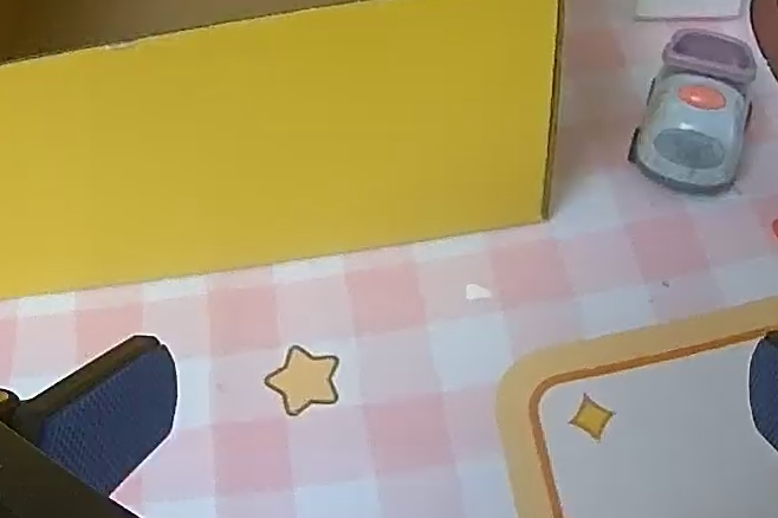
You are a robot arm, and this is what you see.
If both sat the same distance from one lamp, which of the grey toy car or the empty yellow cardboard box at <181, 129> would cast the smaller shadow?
the grey toy car

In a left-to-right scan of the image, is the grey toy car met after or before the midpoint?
after

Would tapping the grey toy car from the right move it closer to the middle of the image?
yes

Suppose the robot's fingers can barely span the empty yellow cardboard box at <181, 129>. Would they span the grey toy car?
yes

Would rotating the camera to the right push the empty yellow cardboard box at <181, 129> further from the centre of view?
yes

